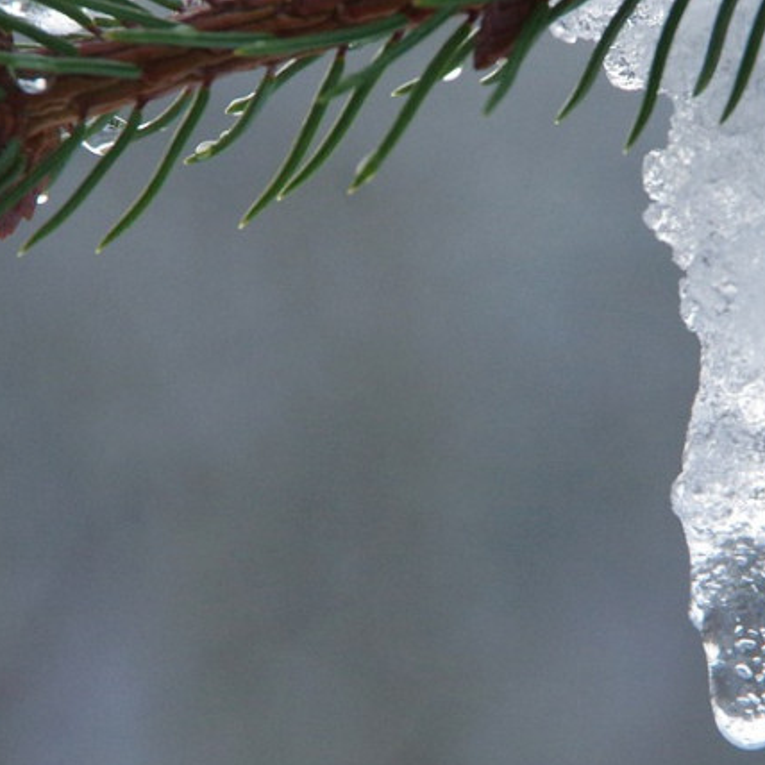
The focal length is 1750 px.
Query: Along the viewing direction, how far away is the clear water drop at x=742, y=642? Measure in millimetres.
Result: 140 millimetres
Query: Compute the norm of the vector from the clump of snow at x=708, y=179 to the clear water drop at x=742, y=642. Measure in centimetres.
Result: 3.9 centimetres
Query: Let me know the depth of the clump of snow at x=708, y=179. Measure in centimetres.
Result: 12.5 centimetres
